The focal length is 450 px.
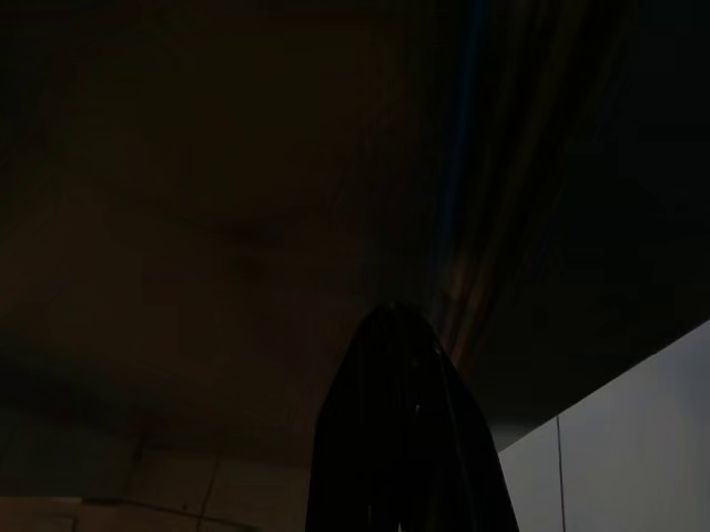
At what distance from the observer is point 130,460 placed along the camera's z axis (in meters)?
0.84

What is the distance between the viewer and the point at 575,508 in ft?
2.45

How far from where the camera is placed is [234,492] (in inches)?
32.49

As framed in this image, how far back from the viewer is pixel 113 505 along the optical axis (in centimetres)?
81.9

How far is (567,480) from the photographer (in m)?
0.77

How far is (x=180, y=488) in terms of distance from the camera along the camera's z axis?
83.5 centimetres
